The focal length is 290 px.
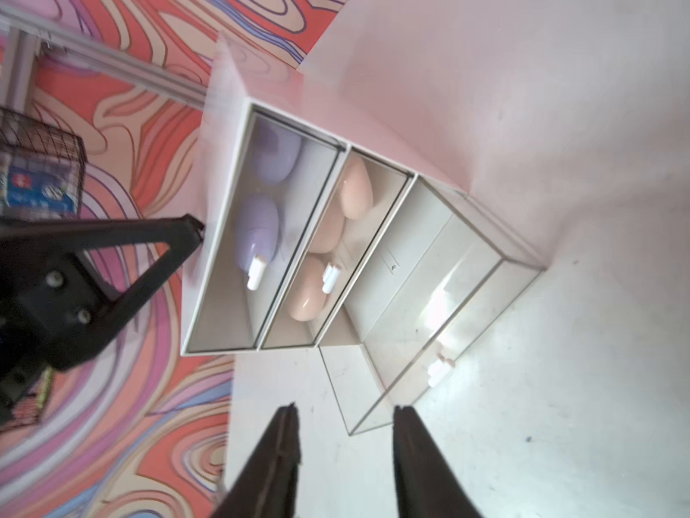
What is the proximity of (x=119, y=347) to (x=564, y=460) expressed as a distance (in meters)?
0.639

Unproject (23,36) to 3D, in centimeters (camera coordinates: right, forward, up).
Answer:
(-49.2, 45.6, 31.8)

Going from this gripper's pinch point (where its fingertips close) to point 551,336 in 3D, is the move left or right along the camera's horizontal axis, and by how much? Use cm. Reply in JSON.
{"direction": "right", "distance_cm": 10.2}

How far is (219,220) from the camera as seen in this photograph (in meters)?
0.139

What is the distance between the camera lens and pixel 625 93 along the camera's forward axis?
130 millimetres

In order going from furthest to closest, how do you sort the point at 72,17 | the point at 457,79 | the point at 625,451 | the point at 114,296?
the point at 72,17
the point at 457,79
the point at 114,296
the point at 625,451

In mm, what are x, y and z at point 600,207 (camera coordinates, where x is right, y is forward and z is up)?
(120, 133, 22)

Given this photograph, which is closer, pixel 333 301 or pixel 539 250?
pixel 539 250

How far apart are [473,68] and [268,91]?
0.495 ft

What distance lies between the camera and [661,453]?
0.357 ft

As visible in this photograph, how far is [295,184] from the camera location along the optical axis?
15.9cm

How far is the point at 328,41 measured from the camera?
0.396 metres

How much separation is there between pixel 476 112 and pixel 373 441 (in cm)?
24.7

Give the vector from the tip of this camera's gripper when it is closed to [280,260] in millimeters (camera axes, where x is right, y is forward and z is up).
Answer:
(-41, 79, 49)

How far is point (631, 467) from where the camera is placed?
0.115 m

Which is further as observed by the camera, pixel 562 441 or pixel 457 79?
pixel 457 79

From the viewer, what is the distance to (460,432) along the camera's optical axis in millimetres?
178

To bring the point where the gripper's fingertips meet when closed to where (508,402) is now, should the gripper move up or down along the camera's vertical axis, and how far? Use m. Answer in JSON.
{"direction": "down", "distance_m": 0.023}

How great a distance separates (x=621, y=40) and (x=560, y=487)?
0.199 metres

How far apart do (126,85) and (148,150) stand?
0.361 ft

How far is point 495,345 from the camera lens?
0.166 metres

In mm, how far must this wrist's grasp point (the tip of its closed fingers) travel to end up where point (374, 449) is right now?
175

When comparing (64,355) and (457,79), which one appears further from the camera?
(457,79)

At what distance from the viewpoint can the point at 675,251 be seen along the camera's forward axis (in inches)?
4.40

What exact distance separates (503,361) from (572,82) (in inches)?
5.67

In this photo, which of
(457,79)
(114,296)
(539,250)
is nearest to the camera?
(539,250)

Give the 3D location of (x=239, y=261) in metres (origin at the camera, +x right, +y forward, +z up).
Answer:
(-0.064, 0.177, -0.001)
